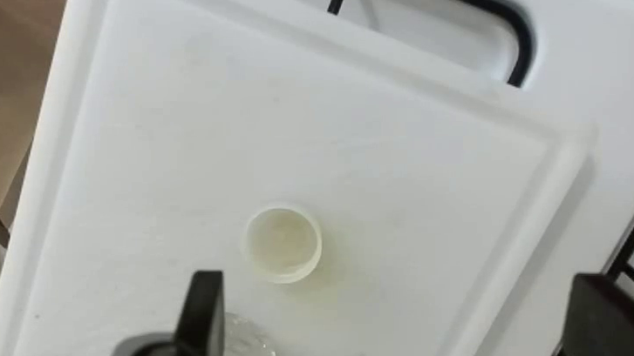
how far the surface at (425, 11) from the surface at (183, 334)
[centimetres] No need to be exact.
The distance is about 28 centimetres.
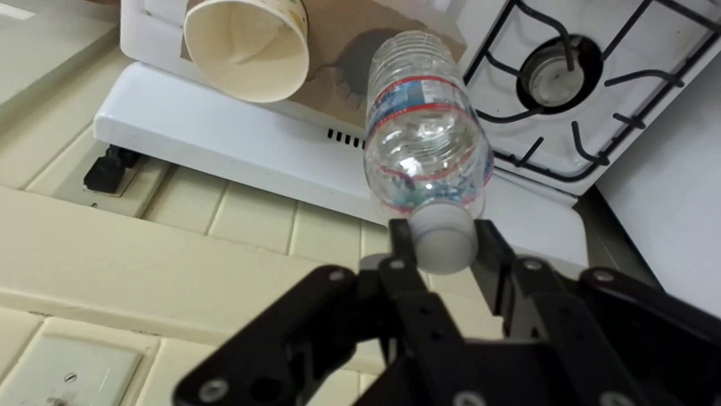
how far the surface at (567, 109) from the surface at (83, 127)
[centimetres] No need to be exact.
The distance is about 58 centimetres.
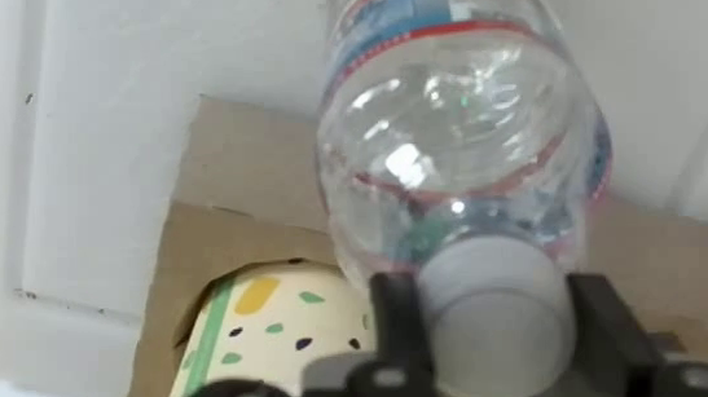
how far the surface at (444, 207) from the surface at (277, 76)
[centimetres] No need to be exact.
The distance is about 18 centimetres.
